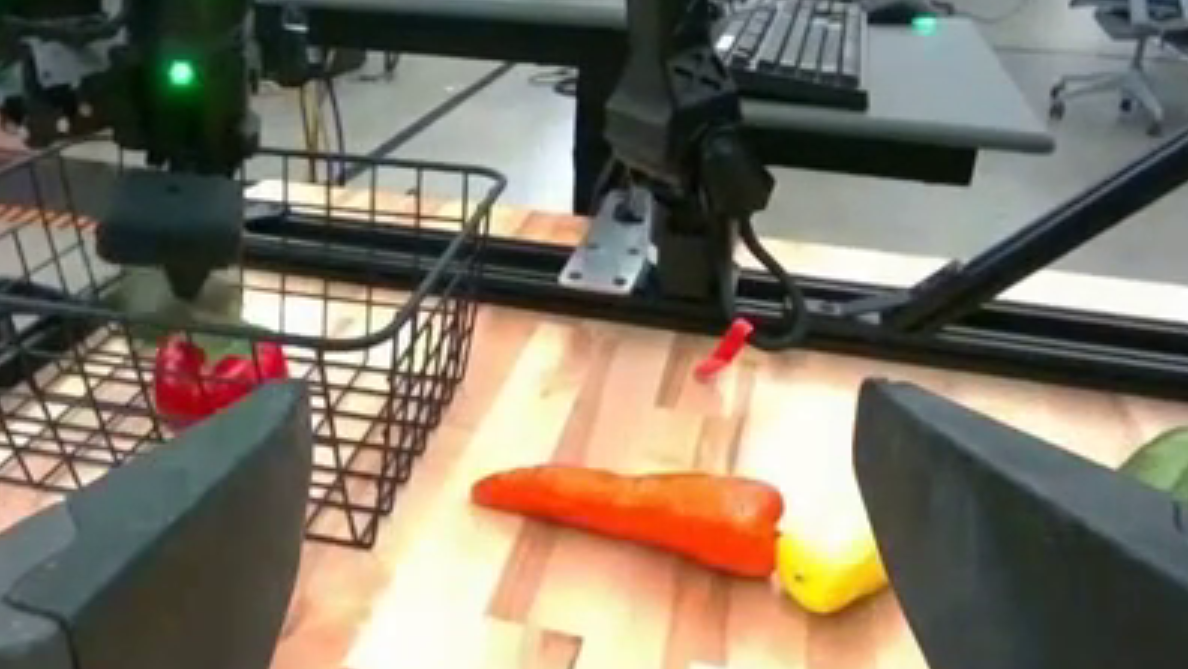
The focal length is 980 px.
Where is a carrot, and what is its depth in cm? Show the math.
Position in the image: (703, 514)
Edge pixels: (491, 476), (776, 533)
Apparent span = √((776 - 491)² + (533 - 476)²) = 291 px
Physical span ≈ 13.5 cm
Depth = focal length · physical span / apparent span = 980 · 13.5 / 291 = 45.5 cm
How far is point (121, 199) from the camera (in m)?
0.416
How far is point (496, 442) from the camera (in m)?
0.521
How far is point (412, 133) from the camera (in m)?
3.331
